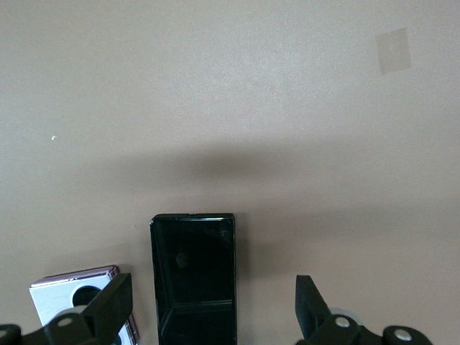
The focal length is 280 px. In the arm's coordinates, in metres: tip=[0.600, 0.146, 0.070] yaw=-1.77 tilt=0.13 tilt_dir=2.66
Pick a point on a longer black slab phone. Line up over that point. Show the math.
Longer black slab phone: pixel (192, 244)
Spot straight below the gripper: (222, 233)
Offset right in the image ≈ -0.026 m
Offset up in the image ≈ -0.009 m
Image right, in the arm's axes = (cos(yaw), sin(yaw)) = (cos(-1.77), sin(-1.77)) = (-0.198, -0.980)
Image up, in the arm's axes = (-sin(yaw), cos(yaw)) = (0.980, -0.198)
Move = offset right * image right + offset up * image up = -0.026 * (-0.198, -0.980) + (-0.009) * (0.980, -0.198) = (-0.004, 0.027) m
New position = tip + move = (0.600, 0.146) + (-0.004, 0.027) = (0.596, 0.173) m
Distance to move = sqrt((-0.004)^2 + 0.027^2) = 0.027 m
Lined up before the move (within 0.02 m)? 0.027 >= 0.02, so no
